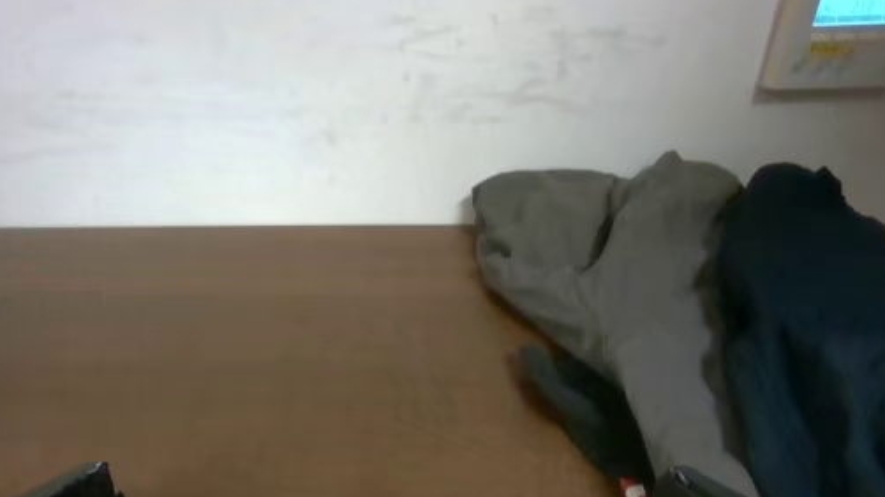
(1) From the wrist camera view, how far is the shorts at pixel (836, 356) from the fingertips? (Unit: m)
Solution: ~0.292 m
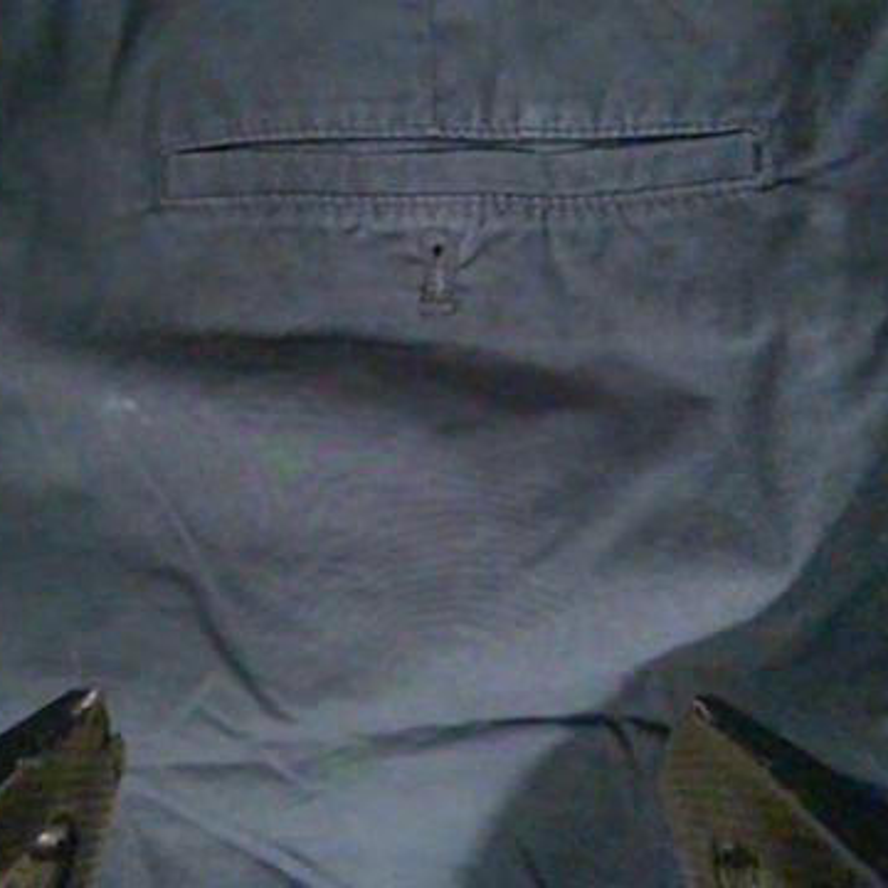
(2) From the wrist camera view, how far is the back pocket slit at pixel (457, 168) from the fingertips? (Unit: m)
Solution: ~0.153 m
